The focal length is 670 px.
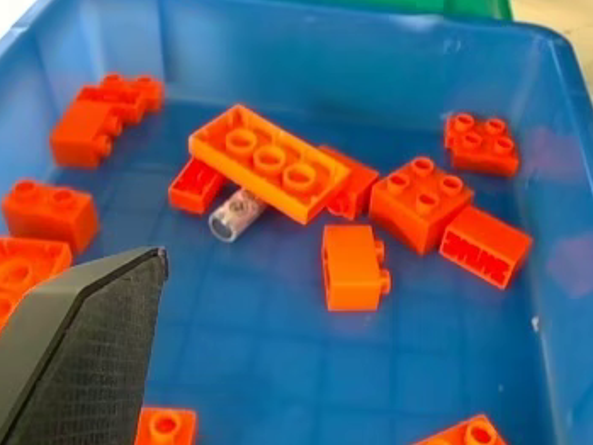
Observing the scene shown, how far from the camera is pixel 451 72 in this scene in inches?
12.36

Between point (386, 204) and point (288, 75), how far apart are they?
9.4 centimetres

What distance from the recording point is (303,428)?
0.698 ft

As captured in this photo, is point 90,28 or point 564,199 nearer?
point 564,199

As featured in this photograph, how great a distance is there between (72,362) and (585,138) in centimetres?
20.3

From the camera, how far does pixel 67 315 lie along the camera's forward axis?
0.237ft

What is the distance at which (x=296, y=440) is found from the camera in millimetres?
210

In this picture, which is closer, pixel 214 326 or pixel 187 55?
pixel 214 326

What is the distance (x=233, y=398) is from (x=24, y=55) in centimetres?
16.0

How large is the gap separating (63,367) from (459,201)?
0.217 metres

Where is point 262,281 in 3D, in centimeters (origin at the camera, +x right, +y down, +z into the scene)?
(-1.3, 2.2, 25.6)

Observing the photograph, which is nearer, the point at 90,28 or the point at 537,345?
the point at 537,345

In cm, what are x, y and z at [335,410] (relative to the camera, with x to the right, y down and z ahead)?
(1.3, 6.1, 21.8)

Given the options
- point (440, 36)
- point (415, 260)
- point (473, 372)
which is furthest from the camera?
point (440, 36)

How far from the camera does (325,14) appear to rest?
0.306 meters

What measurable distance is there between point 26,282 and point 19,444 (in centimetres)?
18.6

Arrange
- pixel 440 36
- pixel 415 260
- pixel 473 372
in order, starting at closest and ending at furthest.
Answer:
pixel 473 372 < pixel 415 260 < pixel 440 36

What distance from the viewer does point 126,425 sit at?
85mm

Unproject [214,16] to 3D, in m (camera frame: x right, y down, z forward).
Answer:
(-0.037, -0.096, 0.312)

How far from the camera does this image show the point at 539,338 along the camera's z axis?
0.237 m

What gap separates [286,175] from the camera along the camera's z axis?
263 mm

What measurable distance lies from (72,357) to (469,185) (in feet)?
0.834

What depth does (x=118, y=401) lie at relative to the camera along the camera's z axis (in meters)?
0.082
